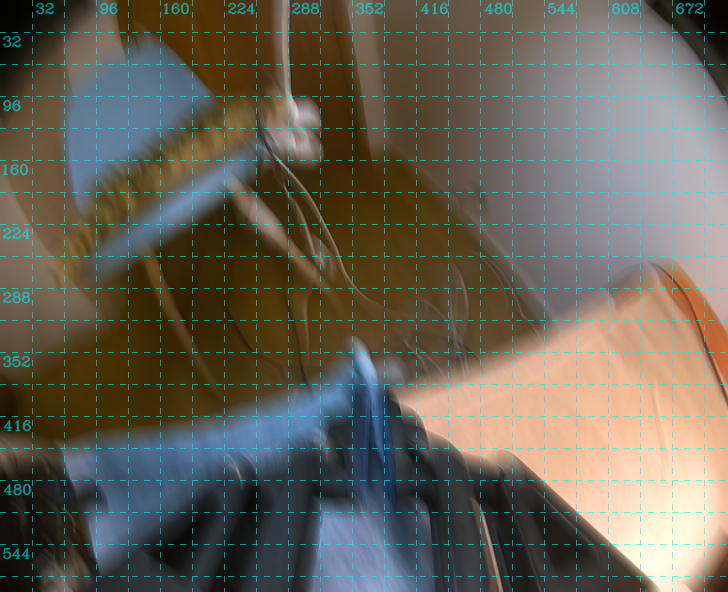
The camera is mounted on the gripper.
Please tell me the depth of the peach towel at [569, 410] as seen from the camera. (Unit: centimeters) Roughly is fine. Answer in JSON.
{"estimate_cm": 13}
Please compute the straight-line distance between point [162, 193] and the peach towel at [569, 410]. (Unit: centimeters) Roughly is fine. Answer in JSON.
{"estimate_cm": 42}
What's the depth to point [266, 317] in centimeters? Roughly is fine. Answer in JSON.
{"estimate_cm": 69}
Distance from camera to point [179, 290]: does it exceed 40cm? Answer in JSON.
{"estimate": true}
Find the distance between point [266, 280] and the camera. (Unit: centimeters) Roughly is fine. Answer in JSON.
{"estimate_cm": 75}
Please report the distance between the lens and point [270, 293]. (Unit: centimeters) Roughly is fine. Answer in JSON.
{"estimate_cm": 73}
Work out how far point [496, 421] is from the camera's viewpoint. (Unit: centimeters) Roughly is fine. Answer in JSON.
{"estimate_cm": 14}
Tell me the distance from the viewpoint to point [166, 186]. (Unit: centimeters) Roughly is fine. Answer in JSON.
{"estimate_cm": 23}
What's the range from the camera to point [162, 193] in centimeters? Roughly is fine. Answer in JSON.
{"estimate_cm": 23}
